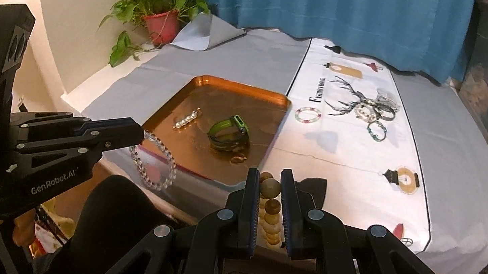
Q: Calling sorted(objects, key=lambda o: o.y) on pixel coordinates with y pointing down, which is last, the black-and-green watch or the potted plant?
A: the black-and-green watch
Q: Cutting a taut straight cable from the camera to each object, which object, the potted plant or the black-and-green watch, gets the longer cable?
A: the potted plant
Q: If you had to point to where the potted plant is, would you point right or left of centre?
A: left
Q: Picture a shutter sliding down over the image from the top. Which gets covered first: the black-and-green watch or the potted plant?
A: the potted plant
